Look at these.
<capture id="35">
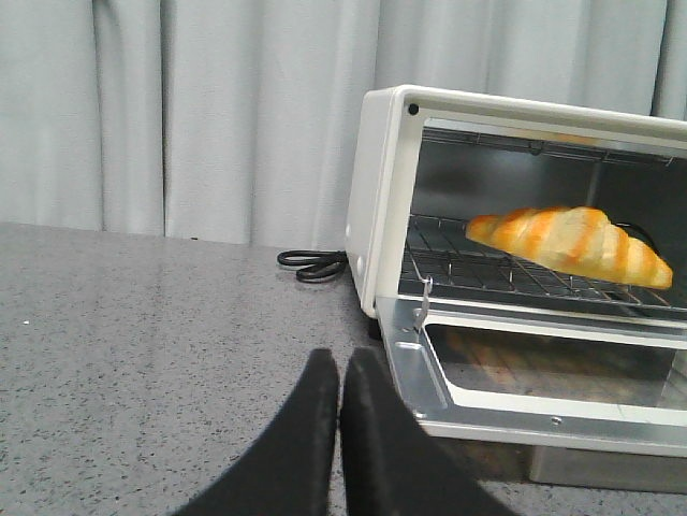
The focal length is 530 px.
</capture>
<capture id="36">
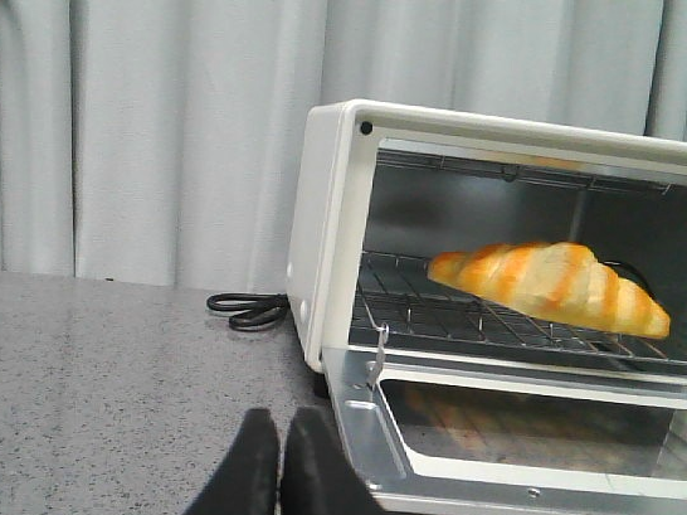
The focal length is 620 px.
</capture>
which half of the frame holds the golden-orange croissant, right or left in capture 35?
right
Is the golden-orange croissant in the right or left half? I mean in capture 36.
right
